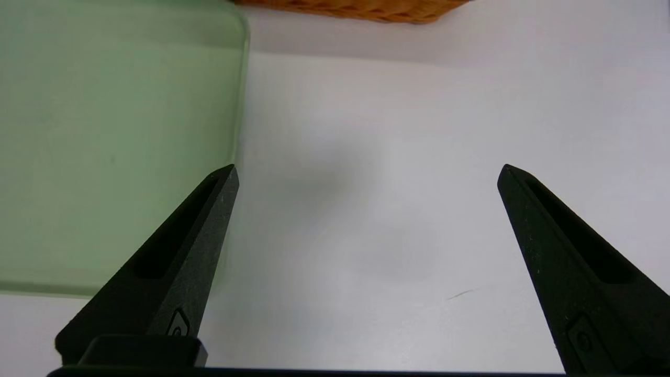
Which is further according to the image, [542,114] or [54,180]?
[542,114]

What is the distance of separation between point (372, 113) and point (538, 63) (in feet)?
0.583

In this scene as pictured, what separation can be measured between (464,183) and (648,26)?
0.876 ft

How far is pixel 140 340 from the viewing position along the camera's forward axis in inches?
2.45

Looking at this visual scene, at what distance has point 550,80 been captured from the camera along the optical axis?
13.19 inches

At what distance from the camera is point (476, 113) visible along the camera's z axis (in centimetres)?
32.4

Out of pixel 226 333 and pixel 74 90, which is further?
pixel 74 90

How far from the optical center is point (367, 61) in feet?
1.079

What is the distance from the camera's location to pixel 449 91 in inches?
12.87

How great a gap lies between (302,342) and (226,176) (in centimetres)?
20.2

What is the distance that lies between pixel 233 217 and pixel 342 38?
7.89 inches

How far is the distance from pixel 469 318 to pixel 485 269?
0.144ft

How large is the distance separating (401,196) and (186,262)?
240 mm

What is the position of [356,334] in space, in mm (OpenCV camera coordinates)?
(15, 116, 278)

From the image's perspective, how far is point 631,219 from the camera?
310 mm

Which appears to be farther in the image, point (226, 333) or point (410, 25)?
point (410, 25)

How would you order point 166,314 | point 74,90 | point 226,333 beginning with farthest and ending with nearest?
point 74,90 > point 226,333 > point 166,314

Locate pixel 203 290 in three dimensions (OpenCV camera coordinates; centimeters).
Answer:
(-3.8, 2.8, 9.6)

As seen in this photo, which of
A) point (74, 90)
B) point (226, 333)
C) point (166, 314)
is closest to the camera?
point (166, 314)

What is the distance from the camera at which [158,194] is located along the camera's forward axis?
29.1cm

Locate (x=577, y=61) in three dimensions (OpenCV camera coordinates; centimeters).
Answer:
(24.1, -13.3, 34.1)

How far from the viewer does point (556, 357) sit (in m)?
0.282

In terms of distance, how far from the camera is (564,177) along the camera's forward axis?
31.5 centimetres
